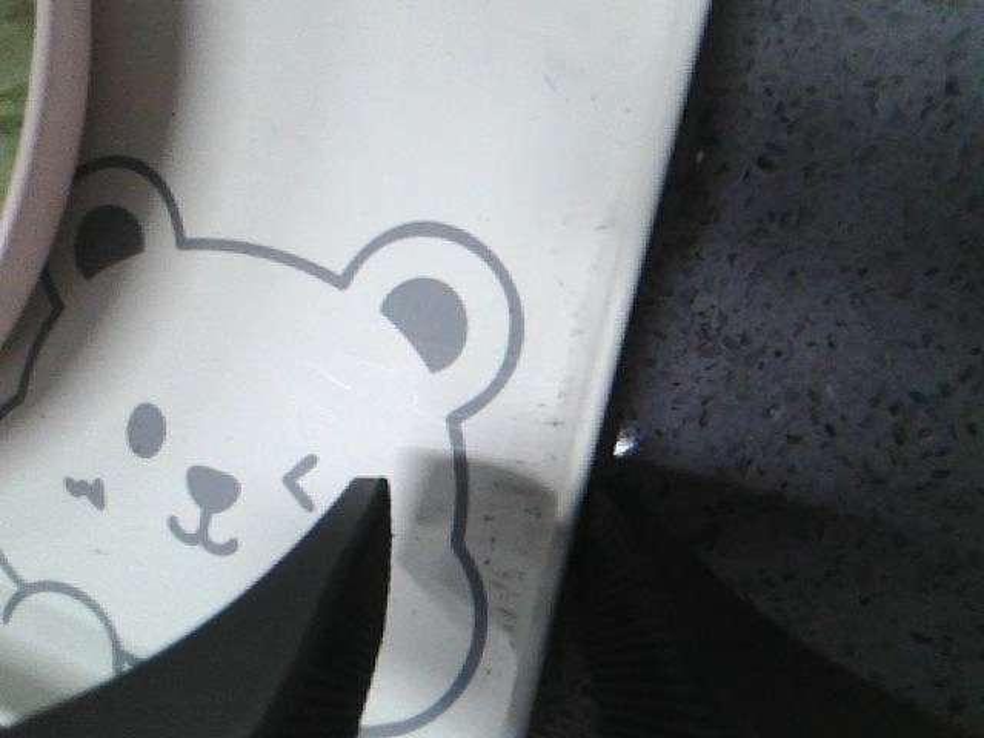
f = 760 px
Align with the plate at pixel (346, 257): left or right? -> To reach the plate at pixel (346, 257), the hand has to go left.
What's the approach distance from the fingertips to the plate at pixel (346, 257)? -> Along the tool axis, the plate at pixel (346, 257) sits beyond the tool tip by 3.4 cm.
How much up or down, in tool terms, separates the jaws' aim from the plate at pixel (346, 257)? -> For the arm to point straight at the plate at pixel (346, 257), its up/down shift in the gripper's own frame is 3.7 cm up.
